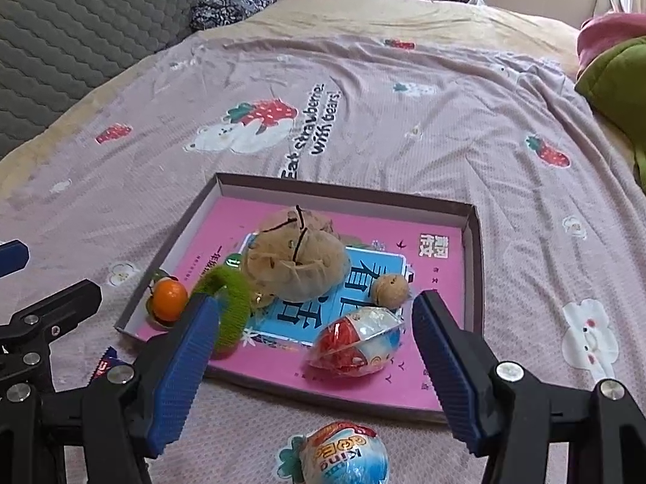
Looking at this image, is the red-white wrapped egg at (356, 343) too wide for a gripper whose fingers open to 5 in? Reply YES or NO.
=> NO.
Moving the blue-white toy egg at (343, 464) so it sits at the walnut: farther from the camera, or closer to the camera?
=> Farther.
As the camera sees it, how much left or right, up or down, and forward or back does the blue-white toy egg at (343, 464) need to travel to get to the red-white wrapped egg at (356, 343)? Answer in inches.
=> 0.5 in right, 2.0 in up, 2.8 in forward.
